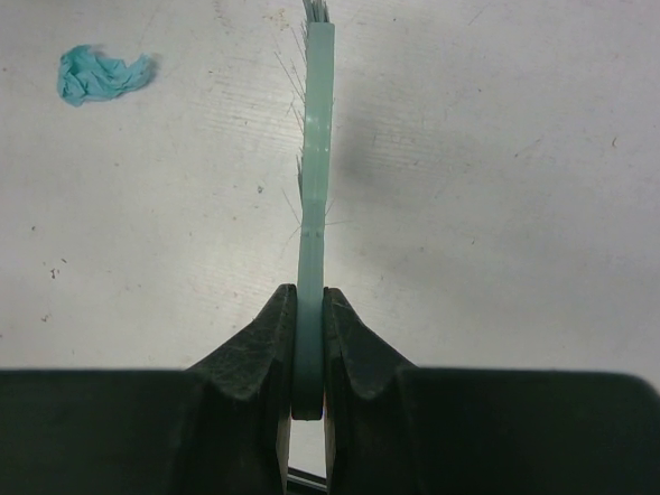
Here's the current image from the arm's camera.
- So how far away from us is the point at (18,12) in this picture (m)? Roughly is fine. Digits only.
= 0.35
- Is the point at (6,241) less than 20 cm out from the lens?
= No
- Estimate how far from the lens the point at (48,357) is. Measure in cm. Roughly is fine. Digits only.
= 39
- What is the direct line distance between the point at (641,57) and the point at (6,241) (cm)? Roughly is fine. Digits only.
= 52
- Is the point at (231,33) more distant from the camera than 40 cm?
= No
